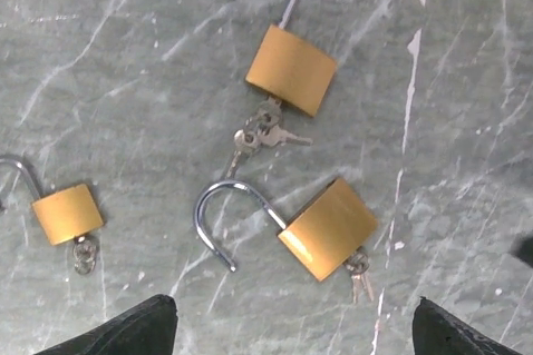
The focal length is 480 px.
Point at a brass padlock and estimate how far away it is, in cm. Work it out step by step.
Location: (292, 68)
Endpoints: (268, 28), (336, 61)
Apparent span = √((336 - 268)² + (61 - 28)²) = 76 px
Actual span ≈ 5.4 cm
Distance from the camera = focal length × actual span / apparent span = 480 × 5.4 / 76 = 34.1 cm
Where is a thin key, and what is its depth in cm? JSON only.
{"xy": [277, 135], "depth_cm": 36.3}
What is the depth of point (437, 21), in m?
0.394
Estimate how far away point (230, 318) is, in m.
0.370
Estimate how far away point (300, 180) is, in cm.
37.4
